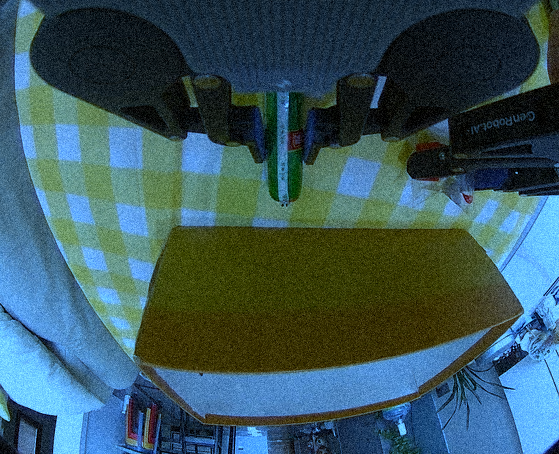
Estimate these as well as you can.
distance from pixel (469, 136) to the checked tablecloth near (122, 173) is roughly 21.1 cm
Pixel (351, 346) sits 12.5 cm from the camera.
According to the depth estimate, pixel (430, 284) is 16.4 cm from the camera.
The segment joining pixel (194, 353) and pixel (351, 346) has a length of 8.2 cm.
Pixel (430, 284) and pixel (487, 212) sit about 13.7 cm from each other.
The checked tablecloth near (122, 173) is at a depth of 16.1 cm.
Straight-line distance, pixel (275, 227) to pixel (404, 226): 11.5 cm.
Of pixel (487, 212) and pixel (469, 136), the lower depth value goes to pixel (469, 136).
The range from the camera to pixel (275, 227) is 20.4 cm.
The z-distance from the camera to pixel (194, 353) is 11.6 cm.
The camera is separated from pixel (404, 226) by 21.7 cm.
